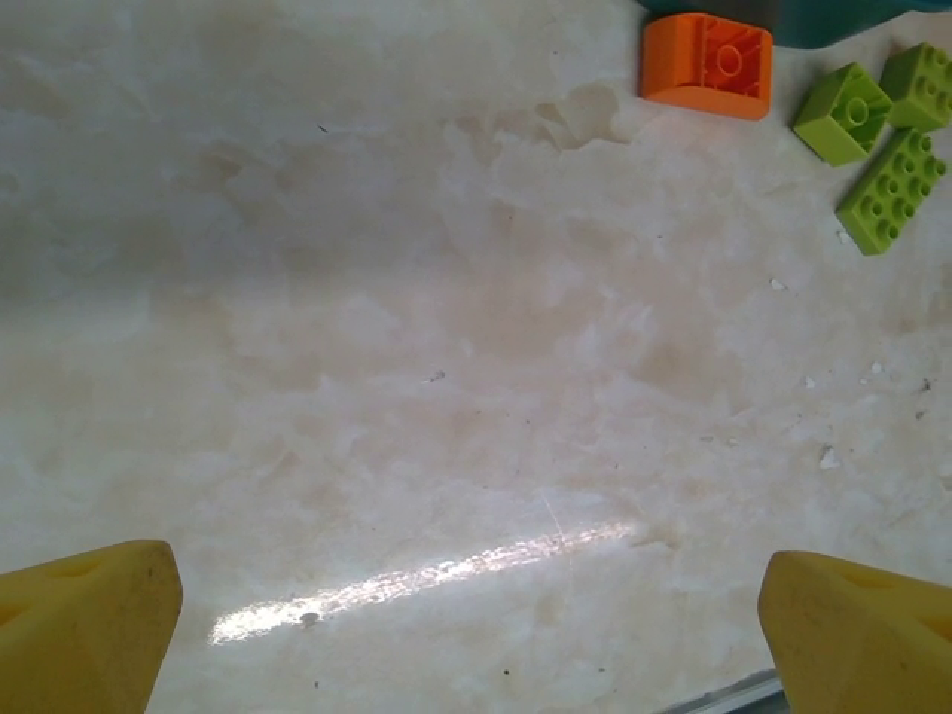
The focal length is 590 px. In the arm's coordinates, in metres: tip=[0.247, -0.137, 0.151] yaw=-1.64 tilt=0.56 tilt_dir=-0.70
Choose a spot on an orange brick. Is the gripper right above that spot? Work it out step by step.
Orange brick: pixel (705, 63)
Going straight down, the gripper lands at: (344, 448)
Error right in the image ≈ 0.149 m
Error up in the image ≈ 0.163 m
Image right, in the arm's axes = (cos(yaw), sin(yaw)) = (cos(-1.64), sin(-1.64)) = (-0.069, -0.998)
Image up, in the arm's axes = (-sin(yaw), cos(yaw)) = (0.998, -0.069)
Move = error right × image right + error up × image up = 0.149 × (-0.069, -0.998) + 0.163 × (0.998, -0.069) = (0.152, -0.160) m
New position = tip + move = (0.247, -0.137) + (0.152, -0.160) = (0.399, -0.297) m
Distance to move = √(0.152² + (-0.160)²) = 0.221 m
Lined up (within 0.02 m)? 0.221 ≥ 0.02, so no
